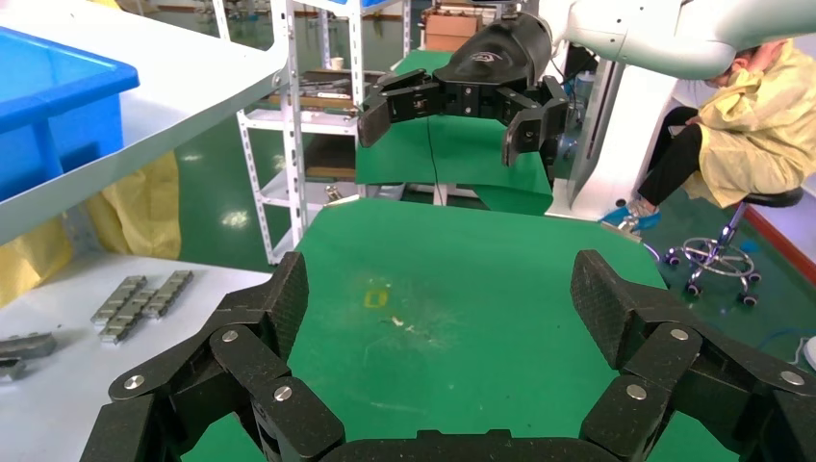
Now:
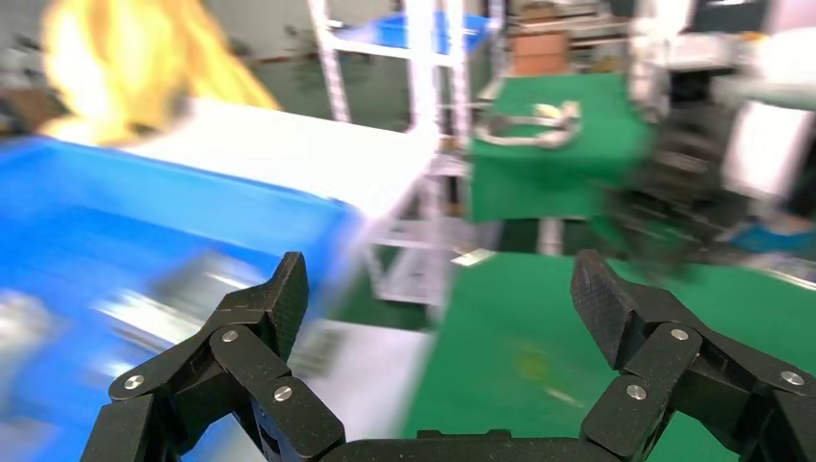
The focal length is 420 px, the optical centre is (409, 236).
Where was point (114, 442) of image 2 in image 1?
on the gripper
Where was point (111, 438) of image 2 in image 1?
on the gripper
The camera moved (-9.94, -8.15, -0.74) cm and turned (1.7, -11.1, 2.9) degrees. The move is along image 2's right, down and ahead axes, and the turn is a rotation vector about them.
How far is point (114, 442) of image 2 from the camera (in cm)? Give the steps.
Match in image 1: it moves with the camera, so can't triangulate
Depth: about 7.8 cm
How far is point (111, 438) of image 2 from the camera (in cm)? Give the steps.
Match in image 1: it moves with the camera, so can't triangulate
Depth: about 7.8 cm
